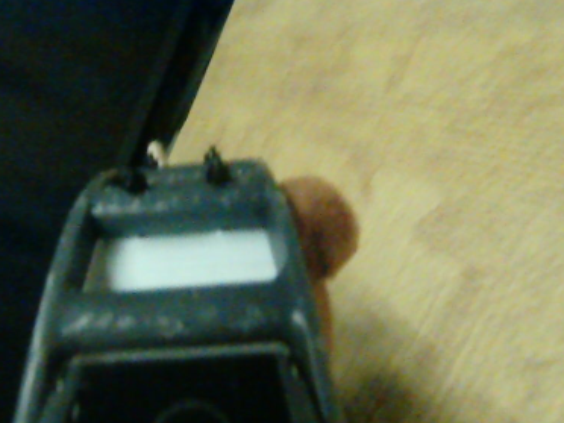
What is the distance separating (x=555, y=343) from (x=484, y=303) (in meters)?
0.021

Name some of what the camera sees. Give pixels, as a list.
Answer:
- brown plush toy (323,229)

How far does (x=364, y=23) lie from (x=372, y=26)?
0.037 feet

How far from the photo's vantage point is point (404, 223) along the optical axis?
0.184 metres

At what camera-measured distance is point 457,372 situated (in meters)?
0.146

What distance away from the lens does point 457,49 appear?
0.197 metres

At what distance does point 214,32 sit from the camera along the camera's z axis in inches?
21.52

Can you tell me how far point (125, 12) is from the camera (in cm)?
49.2

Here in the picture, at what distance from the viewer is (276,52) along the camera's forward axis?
356 mm

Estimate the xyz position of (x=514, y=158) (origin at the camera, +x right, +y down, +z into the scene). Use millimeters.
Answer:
(75, -18, 158)

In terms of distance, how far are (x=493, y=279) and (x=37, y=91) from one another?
0.497 meters

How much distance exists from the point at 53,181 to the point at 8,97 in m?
0.115

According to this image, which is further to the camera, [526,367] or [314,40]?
[314,40]

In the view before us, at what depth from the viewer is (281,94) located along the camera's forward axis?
32.1 centimetres

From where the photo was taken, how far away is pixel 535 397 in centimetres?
12.7

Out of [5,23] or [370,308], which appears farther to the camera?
[5,23]

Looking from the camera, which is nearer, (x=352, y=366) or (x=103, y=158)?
(x=352, y=366)

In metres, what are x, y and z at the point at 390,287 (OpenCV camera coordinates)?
(0.039, 0.029, 0.177)
